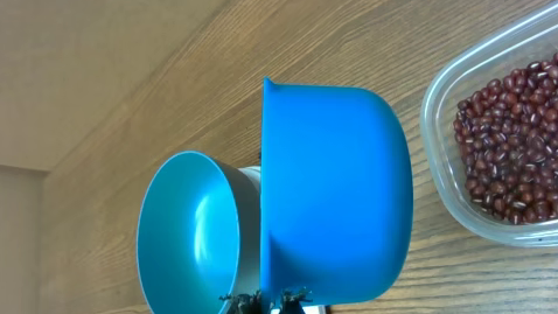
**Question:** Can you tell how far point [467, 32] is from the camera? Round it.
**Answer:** Somewhere near 30 centimetres.

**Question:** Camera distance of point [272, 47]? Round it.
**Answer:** It's 45 centimetres away.

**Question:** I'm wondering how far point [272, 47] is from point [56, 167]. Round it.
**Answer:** Around 72 centimetres, point to point.

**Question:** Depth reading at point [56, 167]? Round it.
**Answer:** It's 91 centimetres away.

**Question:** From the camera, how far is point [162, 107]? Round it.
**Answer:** It's about 60 centimetres away.

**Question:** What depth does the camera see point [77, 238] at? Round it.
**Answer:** Depth: 76 centimetres.

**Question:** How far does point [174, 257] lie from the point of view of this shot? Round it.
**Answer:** Looks like 41 centimetres.

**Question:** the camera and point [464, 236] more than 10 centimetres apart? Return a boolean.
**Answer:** true

